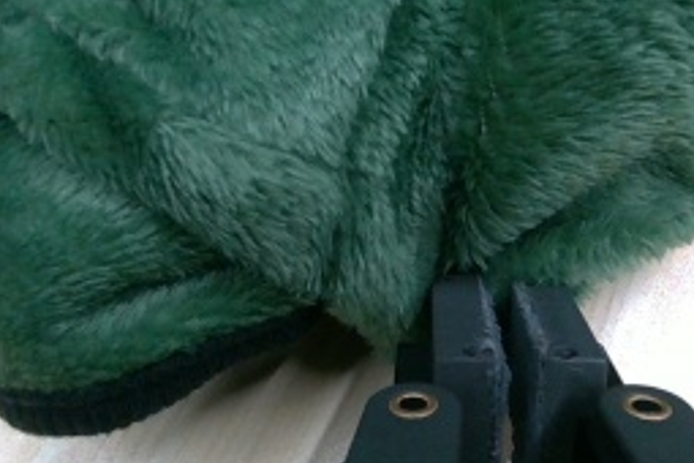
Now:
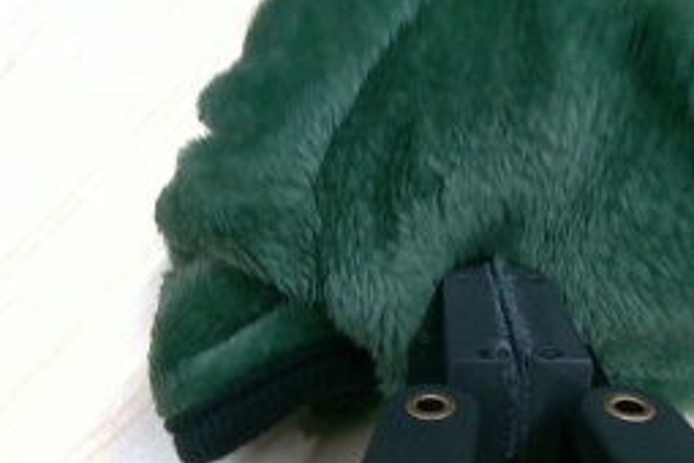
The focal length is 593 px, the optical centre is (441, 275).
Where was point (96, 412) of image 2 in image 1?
out of view
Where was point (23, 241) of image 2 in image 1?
out of view
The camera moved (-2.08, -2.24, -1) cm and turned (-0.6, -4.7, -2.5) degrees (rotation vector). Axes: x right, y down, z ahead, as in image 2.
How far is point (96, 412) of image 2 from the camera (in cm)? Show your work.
Same point in image 1: out of view, so can't triangulate
Depth: about 13.1 cm
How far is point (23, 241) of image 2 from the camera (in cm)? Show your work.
Same point in image 1: out of view, so can't triangulate
Depth: about 15.2 cm
